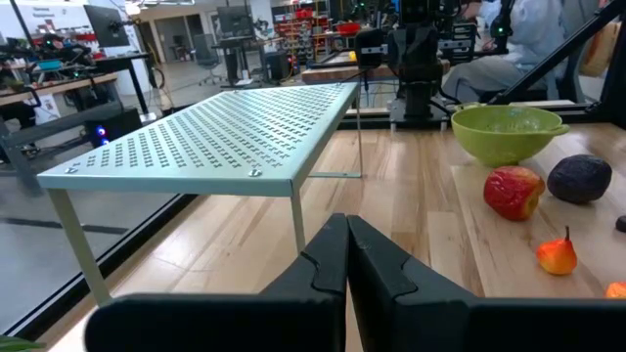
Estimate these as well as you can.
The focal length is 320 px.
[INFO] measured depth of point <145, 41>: 364 centimeters.
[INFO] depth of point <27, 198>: 285 centimeters.
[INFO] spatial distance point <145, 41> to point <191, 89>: 71 centimeters.
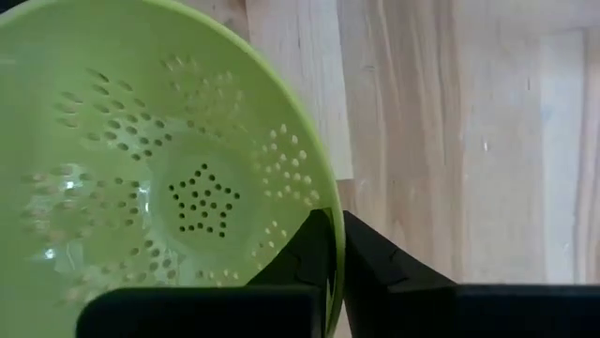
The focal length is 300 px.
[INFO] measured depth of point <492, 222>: 15 centimeters.
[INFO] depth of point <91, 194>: 13 centimeters.
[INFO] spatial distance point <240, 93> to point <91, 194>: 8 centimeters.
